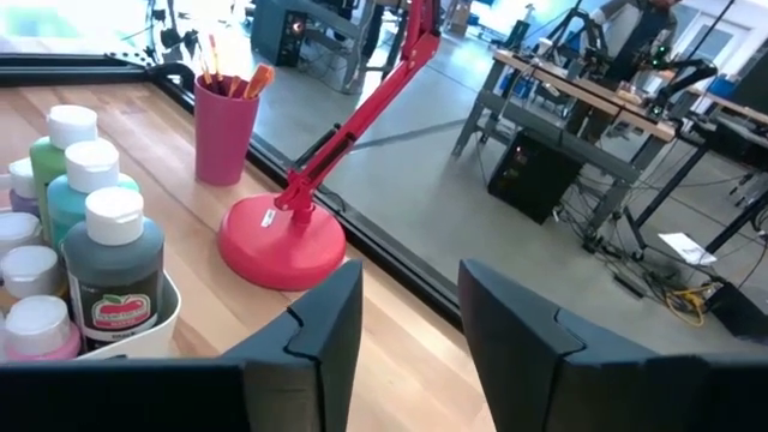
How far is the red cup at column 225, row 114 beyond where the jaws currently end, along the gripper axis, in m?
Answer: Approximately 0.379 metres.
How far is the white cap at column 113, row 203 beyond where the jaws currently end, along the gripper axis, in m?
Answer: Approximately 0.104 metres.
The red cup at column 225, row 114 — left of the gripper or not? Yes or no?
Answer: yes
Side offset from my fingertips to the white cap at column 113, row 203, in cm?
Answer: For the white cap at column 113, row 203: 15.8 centimetres left.
